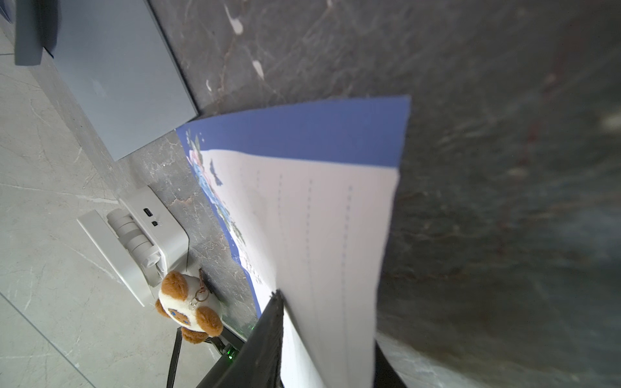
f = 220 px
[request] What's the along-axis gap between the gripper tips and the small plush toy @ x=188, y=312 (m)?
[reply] The small plush toy @ x=188, y=312: 0.08 meters.
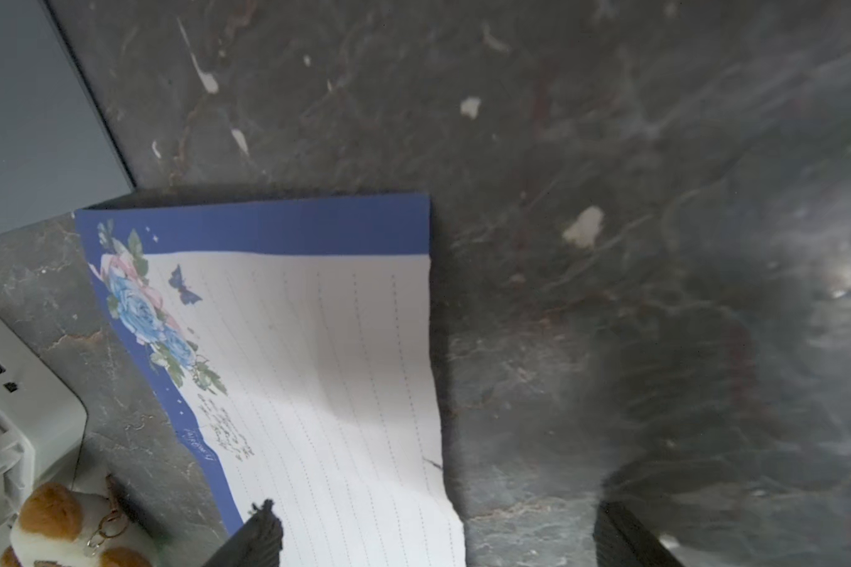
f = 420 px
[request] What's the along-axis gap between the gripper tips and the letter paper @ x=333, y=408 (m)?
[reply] The letter paper @ x=333, y=408: 0.03 meters.
